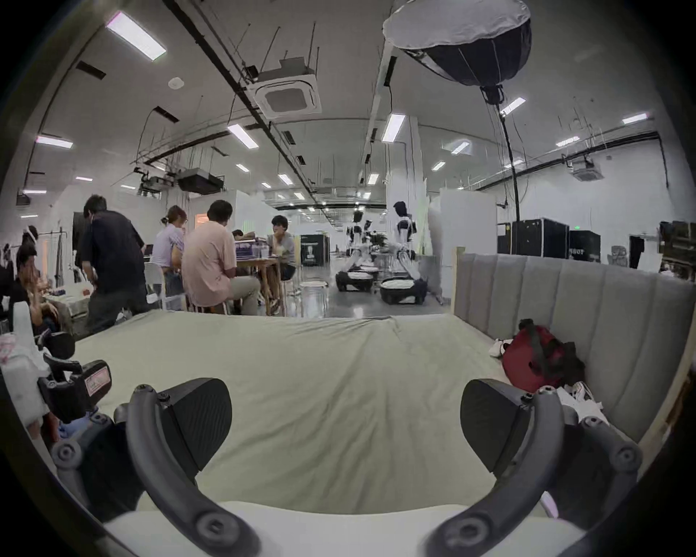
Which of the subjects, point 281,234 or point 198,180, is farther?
point 198,180

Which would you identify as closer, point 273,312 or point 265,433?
point 265,433

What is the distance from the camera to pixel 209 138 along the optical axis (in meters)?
3.52

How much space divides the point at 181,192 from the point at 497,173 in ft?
37.43

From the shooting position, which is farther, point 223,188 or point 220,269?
point 223,188

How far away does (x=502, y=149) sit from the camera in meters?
4.97

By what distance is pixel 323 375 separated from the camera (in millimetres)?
554

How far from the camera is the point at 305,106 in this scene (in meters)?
2.55

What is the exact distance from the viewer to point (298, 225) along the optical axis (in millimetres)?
7775

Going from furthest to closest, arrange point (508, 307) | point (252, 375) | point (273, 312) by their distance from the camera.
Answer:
1. point (273, 312)
2. point (508, 307)
3. point (252, 375)

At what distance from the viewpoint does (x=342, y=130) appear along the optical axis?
548.6 cm

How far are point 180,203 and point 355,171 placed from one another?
6.70m

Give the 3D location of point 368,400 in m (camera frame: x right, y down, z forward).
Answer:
(0.050, 0.298, 0.446)

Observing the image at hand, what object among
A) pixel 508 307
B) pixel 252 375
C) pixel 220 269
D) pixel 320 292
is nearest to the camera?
pixel 252 375

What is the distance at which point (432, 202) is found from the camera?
136.12 inches

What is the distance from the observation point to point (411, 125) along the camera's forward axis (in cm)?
506.3

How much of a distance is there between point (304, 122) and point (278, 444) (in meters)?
7.12

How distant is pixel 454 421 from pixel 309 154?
820.0 centimetres

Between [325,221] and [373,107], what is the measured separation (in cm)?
474.3

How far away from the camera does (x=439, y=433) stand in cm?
32.0

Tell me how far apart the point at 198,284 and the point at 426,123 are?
716.5cm

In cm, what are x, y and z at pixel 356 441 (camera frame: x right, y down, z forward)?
(1.6, 31.8, 32.2)

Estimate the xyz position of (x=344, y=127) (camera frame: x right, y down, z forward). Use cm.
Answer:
(-11.1, -476.7, 536.4)
